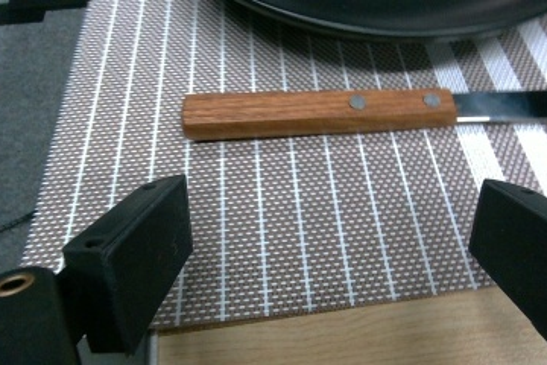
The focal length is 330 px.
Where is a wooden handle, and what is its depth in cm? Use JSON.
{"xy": [257, 114], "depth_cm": 11.5}
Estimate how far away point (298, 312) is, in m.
0.10
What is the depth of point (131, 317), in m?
0.07
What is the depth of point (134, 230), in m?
0.07
